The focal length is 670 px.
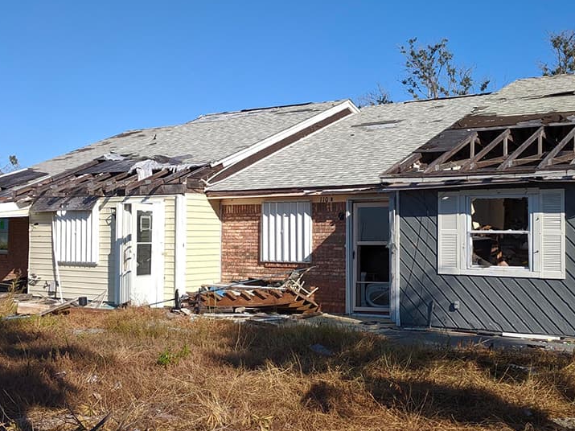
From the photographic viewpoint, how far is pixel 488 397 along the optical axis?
6.53 metres

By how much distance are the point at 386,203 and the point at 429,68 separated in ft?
76.9

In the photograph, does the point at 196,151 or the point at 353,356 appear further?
the point at 196,151

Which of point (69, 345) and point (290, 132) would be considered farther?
point (290, 132)

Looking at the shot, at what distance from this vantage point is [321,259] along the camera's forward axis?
1374 centimetres

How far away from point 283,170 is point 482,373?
341 inches

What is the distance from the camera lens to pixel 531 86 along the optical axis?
1543 centimetres

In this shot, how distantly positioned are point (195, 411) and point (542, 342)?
19.1 feet

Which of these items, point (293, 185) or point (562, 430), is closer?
point (562, 430)

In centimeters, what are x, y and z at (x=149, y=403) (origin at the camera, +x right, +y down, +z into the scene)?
(-129, 178, 647)

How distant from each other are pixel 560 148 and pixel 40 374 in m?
8.14

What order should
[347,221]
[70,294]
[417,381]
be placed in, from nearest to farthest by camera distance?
1. [417,381]
2. [347,221]
3. [70,294]

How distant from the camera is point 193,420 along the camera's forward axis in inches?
237

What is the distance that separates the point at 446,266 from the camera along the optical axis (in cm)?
1118

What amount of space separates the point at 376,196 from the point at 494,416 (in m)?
7.35

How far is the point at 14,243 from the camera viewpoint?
18.1 meters

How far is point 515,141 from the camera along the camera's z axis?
12.2 m

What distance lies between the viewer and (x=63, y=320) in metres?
12.2

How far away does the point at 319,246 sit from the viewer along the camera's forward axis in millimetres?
13788

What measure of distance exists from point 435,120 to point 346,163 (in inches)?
133

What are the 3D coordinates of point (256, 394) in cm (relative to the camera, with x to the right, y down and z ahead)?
(-31, 178, 670)

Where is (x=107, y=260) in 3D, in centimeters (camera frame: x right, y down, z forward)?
(-399, 101, 1535)

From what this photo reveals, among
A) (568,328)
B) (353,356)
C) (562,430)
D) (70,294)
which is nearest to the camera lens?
(562,430)
